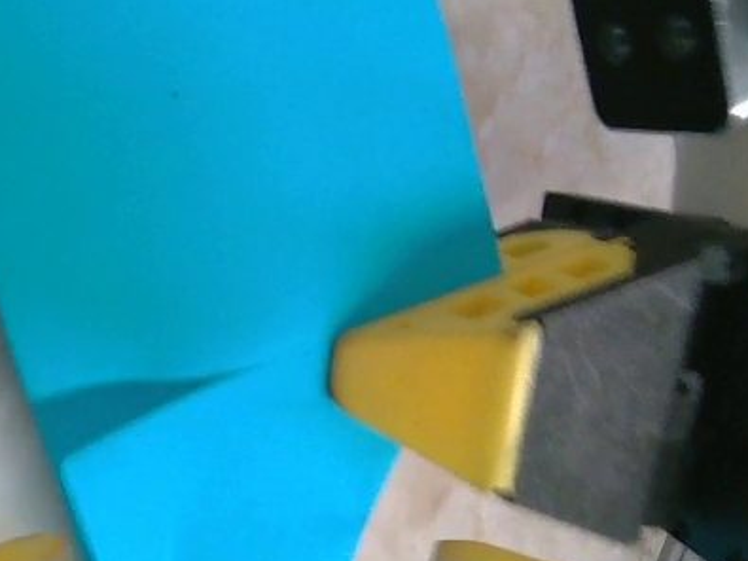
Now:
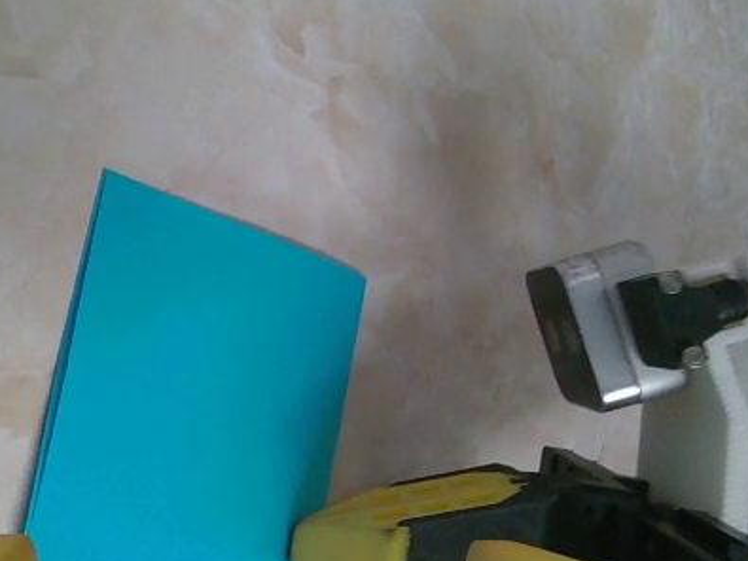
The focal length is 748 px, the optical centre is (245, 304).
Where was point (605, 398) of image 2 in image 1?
moved
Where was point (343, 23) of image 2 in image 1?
out of view
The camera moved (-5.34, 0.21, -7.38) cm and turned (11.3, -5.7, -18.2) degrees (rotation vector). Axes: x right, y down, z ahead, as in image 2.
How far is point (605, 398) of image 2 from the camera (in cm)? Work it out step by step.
Same point in image 1: it moved, so can't triangulate
Depth by eye ≈ 18.5 cm
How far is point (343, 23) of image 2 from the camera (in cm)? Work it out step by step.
Same point in image 1: out of view, so can't triangulate
Depth by eye ≈ 23.0 cm
